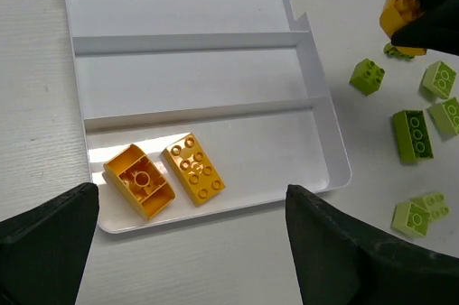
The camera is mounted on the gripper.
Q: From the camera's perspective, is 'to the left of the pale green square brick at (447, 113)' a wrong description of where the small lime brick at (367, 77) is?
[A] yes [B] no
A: B
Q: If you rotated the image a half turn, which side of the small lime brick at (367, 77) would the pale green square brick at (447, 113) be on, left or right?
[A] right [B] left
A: B
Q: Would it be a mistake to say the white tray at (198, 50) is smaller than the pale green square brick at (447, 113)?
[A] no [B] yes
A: B
